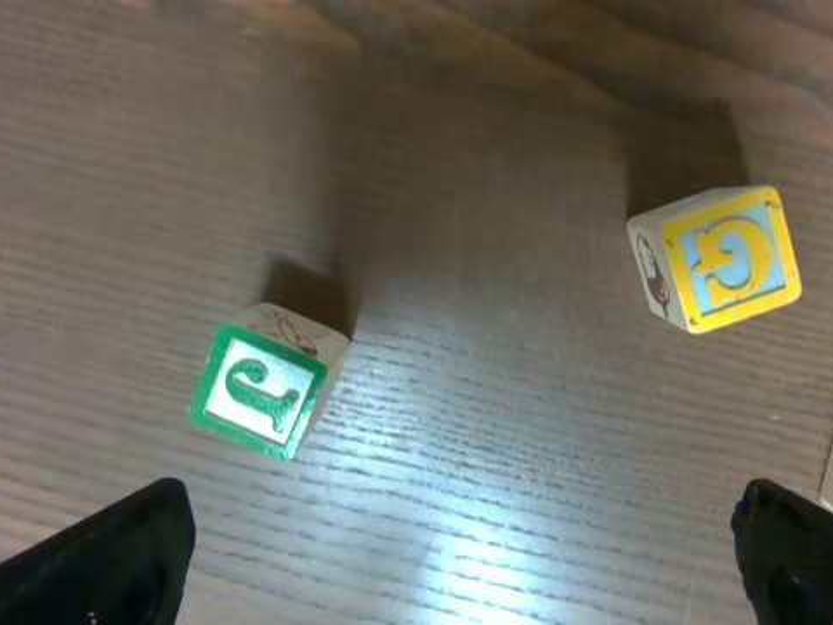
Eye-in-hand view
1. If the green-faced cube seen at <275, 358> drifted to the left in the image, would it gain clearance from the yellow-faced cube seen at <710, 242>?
yes
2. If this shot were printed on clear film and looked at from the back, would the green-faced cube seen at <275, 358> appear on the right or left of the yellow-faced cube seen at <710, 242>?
right
